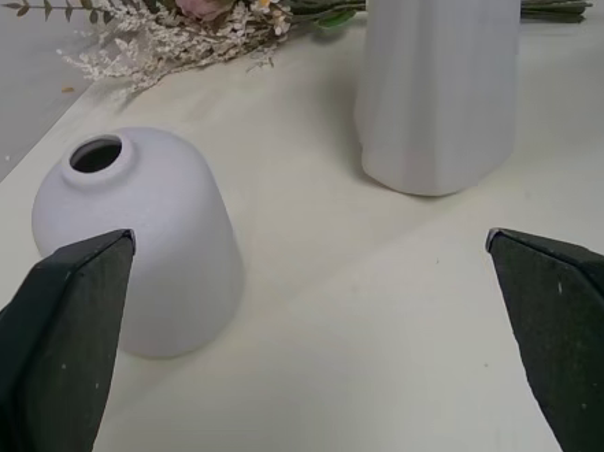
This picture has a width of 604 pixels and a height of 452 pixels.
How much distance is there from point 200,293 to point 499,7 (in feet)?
0.525

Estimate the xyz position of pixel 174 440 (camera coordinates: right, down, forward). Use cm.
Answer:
(-5.1, 8.6, 21.4)

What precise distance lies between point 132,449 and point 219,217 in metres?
0.100

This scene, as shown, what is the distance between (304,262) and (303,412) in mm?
69

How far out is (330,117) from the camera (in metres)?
0.308

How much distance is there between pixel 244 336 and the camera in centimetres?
23.7

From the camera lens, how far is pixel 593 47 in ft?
1.039

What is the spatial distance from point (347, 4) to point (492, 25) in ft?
0.505

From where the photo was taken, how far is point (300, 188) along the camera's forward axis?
27.9cm

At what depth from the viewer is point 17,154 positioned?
1.040 feet

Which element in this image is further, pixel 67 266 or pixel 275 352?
pixel 275 352

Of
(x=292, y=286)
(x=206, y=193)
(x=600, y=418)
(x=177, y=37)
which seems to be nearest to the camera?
(x=600, y=418)

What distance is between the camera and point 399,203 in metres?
0.268

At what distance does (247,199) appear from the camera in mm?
279

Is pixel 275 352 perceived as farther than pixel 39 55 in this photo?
No

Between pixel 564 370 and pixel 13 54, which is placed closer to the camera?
pixel 564 370

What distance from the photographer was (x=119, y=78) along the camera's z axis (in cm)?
34.7

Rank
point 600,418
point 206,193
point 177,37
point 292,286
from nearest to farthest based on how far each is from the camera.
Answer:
point 600,418 < point 206,193 < point 292,286 < point 177,37

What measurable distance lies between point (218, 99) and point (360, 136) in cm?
10.5

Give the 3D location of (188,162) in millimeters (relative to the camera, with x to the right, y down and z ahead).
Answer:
(-41, -23, 192)

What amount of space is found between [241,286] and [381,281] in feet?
0.207

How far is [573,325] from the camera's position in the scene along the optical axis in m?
0.080

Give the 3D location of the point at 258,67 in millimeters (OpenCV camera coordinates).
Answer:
(-28, -101, 338)
